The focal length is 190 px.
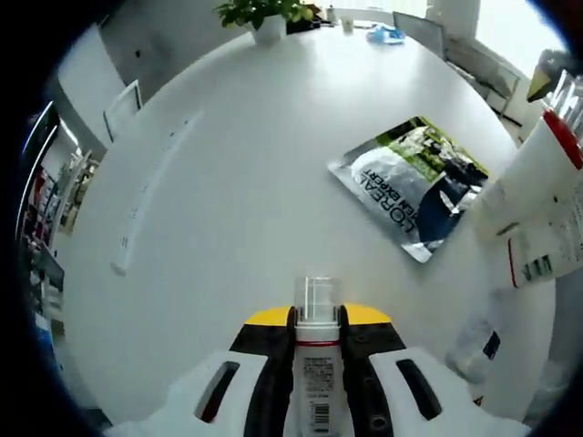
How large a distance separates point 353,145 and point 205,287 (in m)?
0.192

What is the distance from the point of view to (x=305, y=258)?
14.1cm

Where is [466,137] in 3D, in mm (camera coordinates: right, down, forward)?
(210, -116, 177)

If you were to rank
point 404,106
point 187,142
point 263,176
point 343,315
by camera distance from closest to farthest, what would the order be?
point 343,315 → point 263,176 → point 404,106 → point 187,142

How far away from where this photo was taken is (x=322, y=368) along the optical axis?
8.4 cm

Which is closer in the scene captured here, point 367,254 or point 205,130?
point 367,254

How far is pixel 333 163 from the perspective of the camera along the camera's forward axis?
173 mm

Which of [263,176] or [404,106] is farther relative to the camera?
[404,106]

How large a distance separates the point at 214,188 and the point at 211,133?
11.0cm

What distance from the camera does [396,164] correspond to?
0.530 feet

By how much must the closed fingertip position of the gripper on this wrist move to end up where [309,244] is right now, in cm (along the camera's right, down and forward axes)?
(0.1, -3.5, 2.1)

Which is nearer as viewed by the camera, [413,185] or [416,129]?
[413,185]

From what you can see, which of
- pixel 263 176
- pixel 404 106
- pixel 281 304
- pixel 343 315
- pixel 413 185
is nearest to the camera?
pixel 343 315

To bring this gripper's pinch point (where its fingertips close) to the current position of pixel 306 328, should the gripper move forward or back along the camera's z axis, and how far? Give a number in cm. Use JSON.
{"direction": "back", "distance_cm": 2.8}

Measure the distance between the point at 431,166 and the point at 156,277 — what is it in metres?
0.300

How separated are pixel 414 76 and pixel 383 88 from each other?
0.401ft

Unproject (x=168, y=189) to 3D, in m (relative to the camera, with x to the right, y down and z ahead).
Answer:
(-0.180, -0.043, 0.193)

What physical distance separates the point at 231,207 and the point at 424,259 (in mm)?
170

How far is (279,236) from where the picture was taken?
15.0 centimetres

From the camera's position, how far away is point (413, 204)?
144 mm

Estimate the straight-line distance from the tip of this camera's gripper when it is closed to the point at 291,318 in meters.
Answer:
0.028

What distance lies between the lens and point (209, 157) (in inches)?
8.01

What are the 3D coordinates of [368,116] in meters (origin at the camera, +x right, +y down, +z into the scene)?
(0.069, -0.131, 0.201)

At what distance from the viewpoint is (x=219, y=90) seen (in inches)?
11.84

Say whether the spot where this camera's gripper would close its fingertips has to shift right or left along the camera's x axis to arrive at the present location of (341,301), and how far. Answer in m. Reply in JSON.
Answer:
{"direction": "right", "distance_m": 0.023}

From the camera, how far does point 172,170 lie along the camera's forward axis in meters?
0.207

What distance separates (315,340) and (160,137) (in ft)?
1.365
